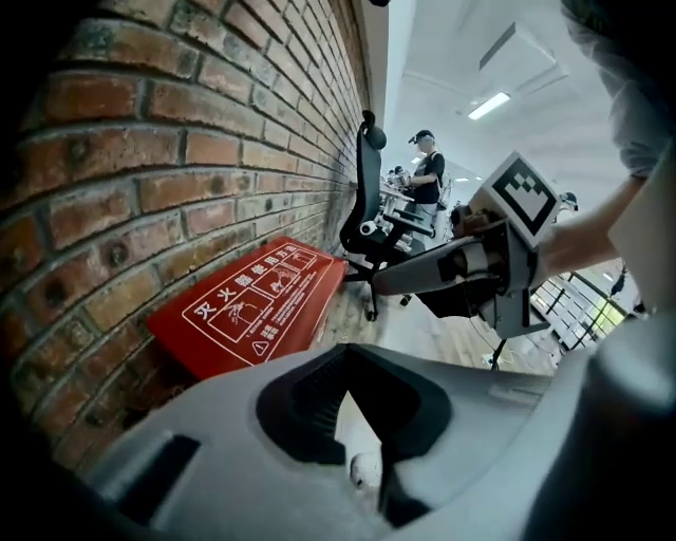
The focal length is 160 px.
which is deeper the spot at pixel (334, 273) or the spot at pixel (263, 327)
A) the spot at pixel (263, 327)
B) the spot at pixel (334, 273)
B) the spot at pixel (334, 273)
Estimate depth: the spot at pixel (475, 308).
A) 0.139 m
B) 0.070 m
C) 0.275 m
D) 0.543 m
A) 0.139 m
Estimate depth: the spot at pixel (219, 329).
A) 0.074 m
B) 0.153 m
B) 0.153 m
